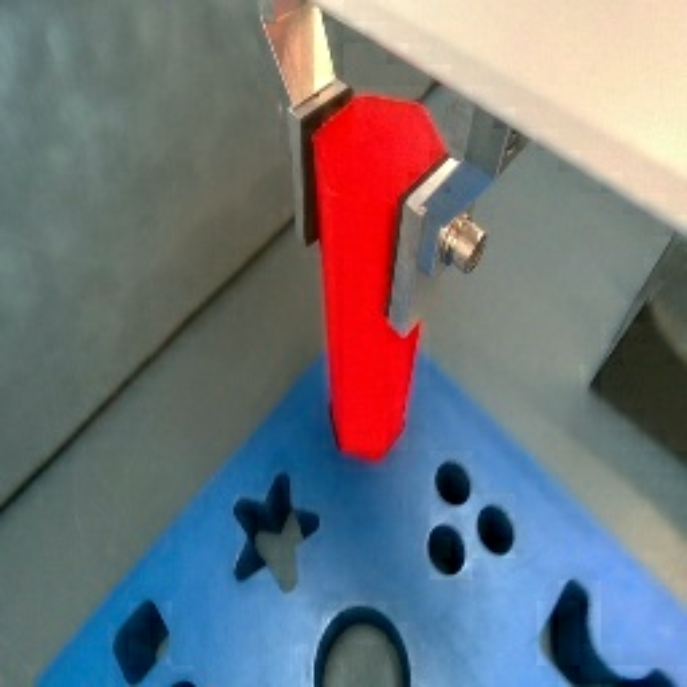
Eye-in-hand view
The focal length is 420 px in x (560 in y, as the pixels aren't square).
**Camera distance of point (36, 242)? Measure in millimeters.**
approximately 279 mm

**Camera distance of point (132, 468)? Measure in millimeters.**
approximately 290 mm

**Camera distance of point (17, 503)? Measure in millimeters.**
approximately 284 mm

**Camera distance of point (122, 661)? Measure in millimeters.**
approximately 200 mm

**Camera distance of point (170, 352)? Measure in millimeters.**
approximately 329 mm

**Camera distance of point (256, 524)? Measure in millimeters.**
approximately 249 mm

